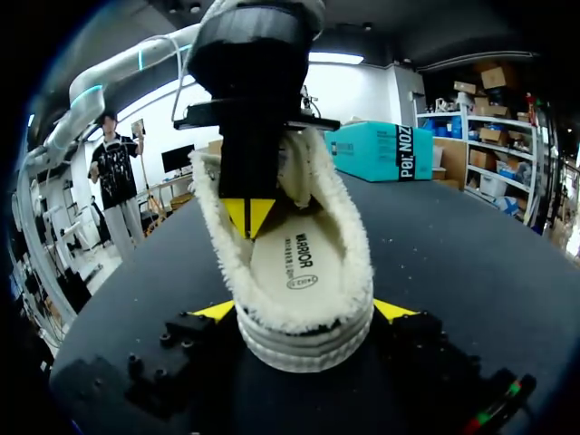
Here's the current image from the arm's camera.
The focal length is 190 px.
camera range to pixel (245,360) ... 8.1 centimetres
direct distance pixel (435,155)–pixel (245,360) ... 220.1 centimetres
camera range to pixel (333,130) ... 13.7 centimetres
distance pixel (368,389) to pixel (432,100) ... 418.4 centimetres
